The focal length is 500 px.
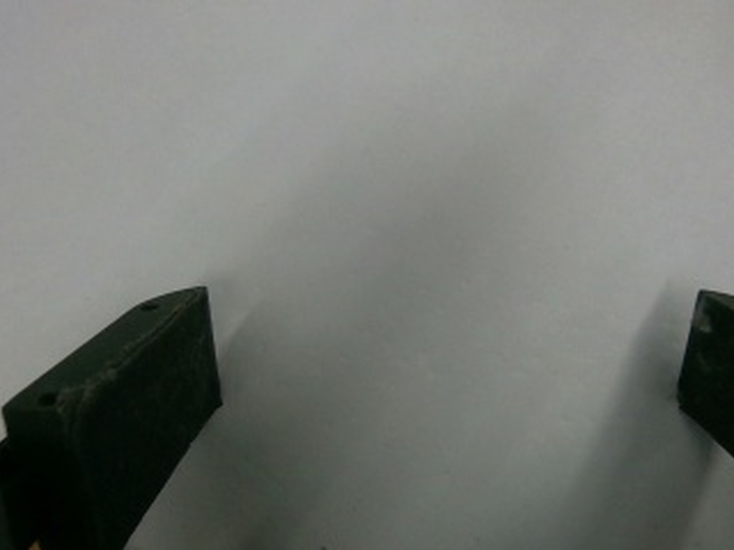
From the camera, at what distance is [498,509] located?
3.48 inches

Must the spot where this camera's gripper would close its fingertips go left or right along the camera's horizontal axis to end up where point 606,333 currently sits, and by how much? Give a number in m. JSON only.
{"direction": "right", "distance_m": 0.030}

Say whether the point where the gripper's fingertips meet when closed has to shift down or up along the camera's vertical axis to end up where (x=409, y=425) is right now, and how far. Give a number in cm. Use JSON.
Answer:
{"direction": "down", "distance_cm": 2.1}

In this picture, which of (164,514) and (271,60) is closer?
(164,514)

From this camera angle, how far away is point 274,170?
0.113 m

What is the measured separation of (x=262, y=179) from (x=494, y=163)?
0.169 ft

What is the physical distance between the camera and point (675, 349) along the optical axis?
0.094 m

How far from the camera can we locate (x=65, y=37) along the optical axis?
0.421 ft

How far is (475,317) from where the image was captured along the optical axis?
0.326 ft

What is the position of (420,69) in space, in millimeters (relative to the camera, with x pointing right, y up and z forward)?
(13, 49, 118)

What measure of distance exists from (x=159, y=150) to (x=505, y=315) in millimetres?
85

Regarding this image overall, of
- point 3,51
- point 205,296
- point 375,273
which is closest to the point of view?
point 205,296

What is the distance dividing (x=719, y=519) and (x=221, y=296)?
4.07 inches

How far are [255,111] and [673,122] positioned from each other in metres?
0.096

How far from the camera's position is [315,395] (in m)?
0.098

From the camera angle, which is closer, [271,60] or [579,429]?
[579,429]

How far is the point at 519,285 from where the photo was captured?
10.0cm

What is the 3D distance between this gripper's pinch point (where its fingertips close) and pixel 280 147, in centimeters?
5.2

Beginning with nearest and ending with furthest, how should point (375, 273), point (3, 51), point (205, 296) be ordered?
point (205, 296) < point (375, 273) < point (3, 51)

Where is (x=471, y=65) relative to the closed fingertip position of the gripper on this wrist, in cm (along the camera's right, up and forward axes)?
(0.7, 5.8, 0.5)

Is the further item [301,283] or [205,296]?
[301,283]

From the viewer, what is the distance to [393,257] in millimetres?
105

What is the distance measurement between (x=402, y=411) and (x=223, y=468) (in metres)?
0.035

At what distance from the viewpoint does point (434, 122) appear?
11.3 cm

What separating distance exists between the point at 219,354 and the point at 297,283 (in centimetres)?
2.1

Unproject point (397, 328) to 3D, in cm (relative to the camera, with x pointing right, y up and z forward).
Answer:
(0.6, -1.1, 10.0)

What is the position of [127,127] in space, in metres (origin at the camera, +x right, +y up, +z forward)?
(-0.055, 0.034, 0.119)
